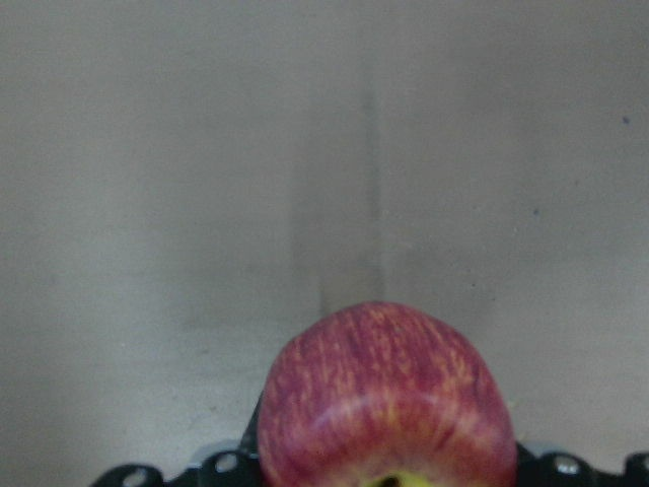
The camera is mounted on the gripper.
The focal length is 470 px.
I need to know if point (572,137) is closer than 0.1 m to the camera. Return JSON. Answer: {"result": false}
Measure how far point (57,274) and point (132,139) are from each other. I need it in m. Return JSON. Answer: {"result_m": 0.061}
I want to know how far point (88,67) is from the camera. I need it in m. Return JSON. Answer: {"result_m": 0.177}
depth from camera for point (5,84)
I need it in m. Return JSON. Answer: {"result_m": 0.178}
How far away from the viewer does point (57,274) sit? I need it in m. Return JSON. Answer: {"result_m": 0.185}
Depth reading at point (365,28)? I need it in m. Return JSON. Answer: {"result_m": 0.174}
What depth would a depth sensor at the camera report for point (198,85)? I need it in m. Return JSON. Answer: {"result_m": 0.177}
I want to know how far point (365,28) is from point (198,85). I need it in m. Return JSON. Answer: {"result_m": 0.066}
